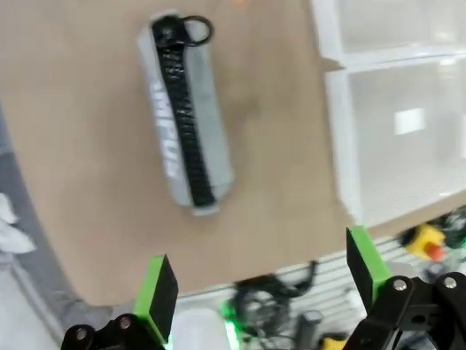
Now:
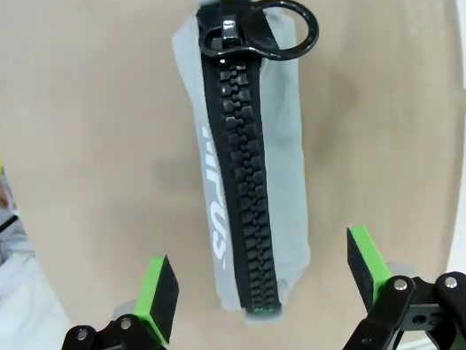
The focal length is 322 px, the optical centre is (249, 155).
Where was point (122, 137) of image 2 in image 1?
[104, 108]
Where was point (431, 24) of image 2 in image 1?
[294, 18]
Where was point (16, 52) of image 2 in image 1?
[25, 58]
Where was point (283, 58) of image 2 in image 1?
[198, 45]
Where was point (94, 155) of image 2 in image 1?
[85, 123]
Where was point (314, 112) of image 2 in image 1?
[222, 81]
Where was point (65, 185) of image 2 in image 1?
[63, 148]
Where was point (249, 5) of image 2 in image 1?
[179, 20]
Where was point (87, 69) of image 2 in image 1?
[79, 66]
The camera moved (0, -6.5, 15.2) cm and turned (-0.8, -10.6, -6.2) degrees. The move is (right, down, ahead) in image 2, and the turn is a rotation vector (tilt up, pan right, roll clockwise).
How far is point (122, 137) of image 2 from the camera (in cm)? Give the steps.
Match in image 1: (104, 108)
Lens distortion: too large to triangulate
Depth by eye ≈ 24.8 cm
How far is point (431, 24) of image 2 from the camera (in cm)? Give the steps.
Match in image 1: (294, 18)
Lens distortion: too large to triangulate
Depth by eye ≈ 21.7 cm
